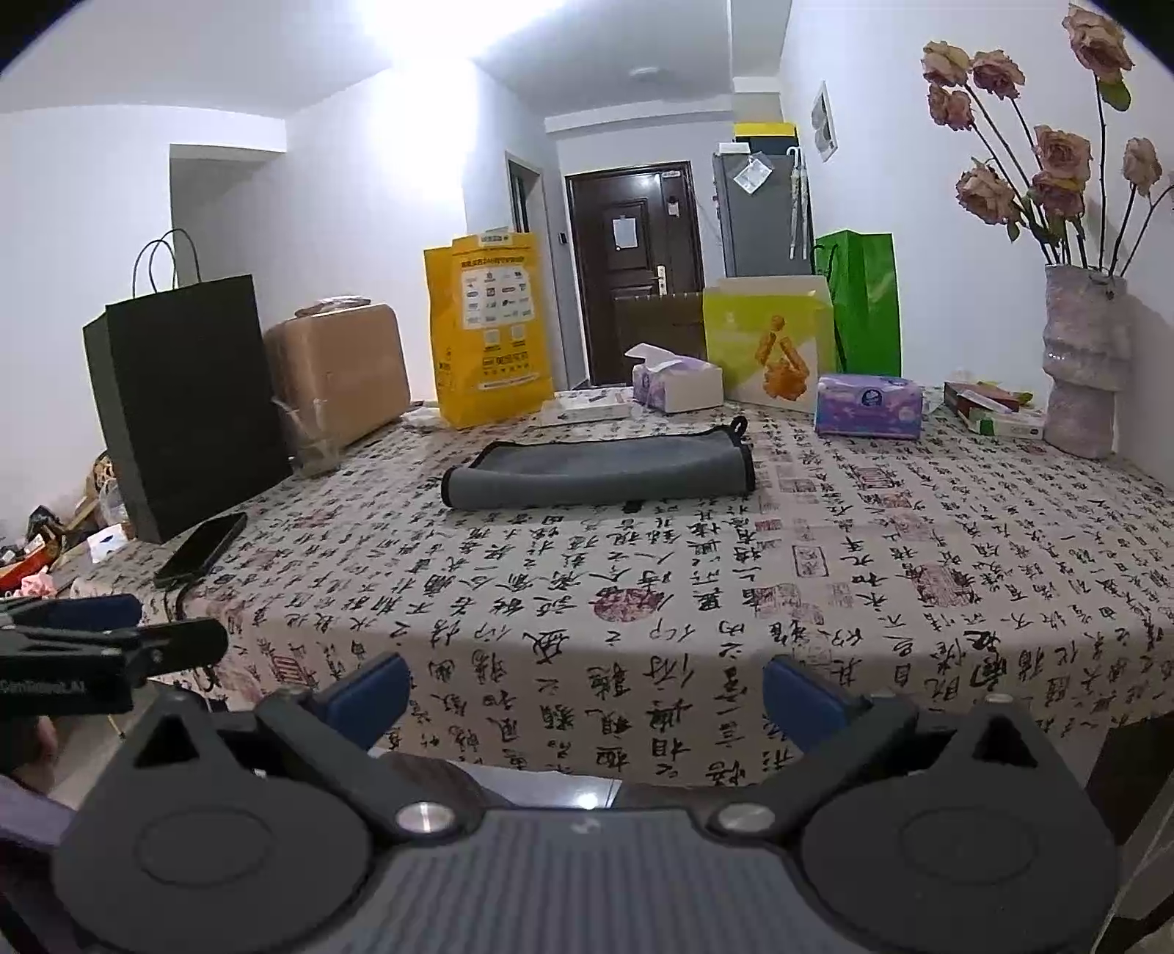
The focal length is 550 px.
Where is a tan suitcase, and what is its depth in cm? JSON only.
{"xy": [344, 359], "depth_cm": 80.5}
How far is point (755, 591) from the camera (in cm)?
33.2
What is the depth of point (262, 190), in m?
2.78
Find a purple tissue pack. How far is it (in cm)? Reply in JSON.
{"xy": [858, 405], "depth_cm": 58.0}
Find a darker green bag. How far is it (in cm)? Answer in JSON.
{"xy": [858, 263], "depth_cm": 65.6}
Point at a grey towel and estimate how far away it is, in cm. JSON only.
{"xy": [711, 461], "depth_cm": 47.0}
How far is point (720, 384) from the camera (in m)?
0.78
